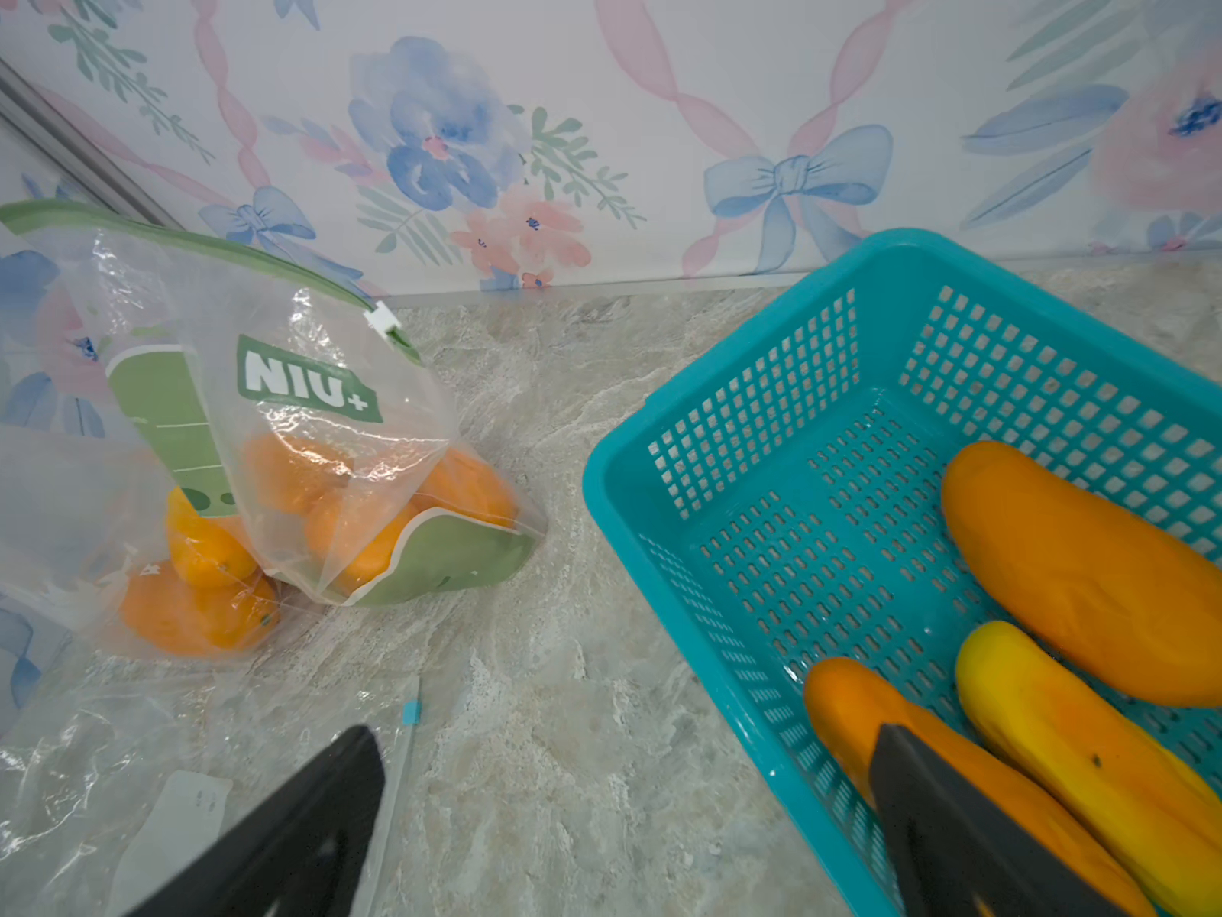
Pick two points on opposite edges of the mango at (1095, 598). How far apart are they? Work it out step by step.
Actual size ≈ 8.0 cm
Edges: (1062, 655), (1142, 519)
Size in the image = √((1142 - 1062)² + (655 - 519)²) = 158 px
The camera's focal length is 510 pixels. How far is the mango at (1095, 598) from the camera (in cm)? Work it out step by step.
Distance = focal length × actual size / size in the image = 510 × 8.0 / 158 = 25.8 cm
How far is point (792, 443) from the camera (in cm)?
39.2
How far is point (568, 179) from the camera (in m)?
0.458
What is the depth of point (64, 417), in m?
0.528
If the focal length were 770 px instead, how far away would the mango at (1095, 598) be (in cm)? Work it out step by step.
Distance = focal length × actual size / size in the image = 770 × 8.0 / 158 = 39.0 cm
